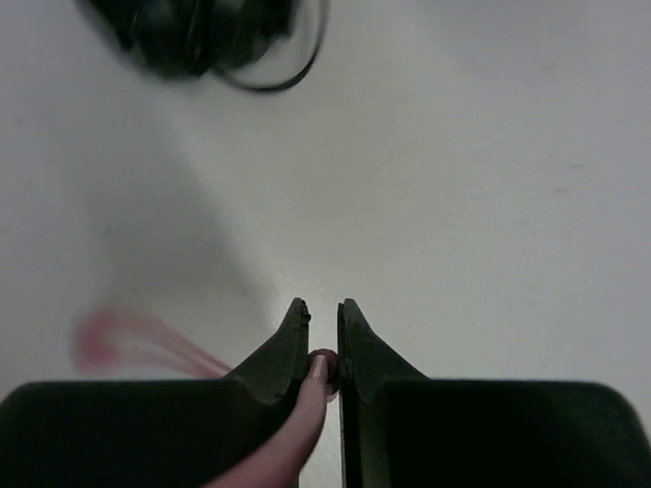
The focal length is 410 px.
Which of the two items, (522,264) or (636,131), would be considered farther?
(636,131)

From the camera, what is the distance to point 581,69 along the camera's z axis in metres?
0.354

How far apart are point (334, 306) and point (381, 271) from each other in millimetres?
43

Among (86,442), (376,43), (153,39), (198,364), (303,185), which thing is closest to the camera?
(86,442)

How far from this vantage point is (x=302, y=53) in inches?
11.75

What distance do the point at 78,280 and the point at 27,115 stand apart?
0.109 metres

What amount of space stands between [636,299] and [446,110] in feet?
0.774

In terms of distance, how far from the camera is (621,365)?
0.339 m

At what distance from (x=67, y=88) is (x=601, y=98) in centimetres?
42.5

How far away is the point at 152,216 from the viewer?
0.266 m

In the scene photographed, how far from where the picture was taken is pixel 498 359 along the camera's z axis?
314mm

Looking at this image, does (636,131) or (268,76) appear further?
(636,131)

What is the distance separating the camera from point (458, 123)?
1.057 ft

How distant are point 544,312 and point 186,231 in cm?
28.4

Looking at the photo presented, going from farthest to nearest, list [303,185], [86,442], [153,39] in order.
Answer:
[303,185] → [153,39] → [86,442]

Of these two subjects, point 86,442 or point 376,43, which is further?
point 376,43

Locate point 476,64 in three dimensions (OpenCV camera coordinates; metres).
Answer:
(0.123, -0.147, 0.330)

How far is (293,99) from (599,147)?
10.70 inches

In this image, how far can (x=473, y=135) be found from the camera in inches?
12.76

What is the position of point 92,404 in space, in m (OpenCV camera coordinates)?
(-0.019, 0.013, 0.033)

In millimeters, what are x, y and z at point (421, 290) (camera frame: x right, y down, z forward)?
(72, 35, 304)

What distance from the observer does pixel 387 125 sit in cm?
30.9

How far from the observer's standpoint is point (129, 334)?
25.7 cm
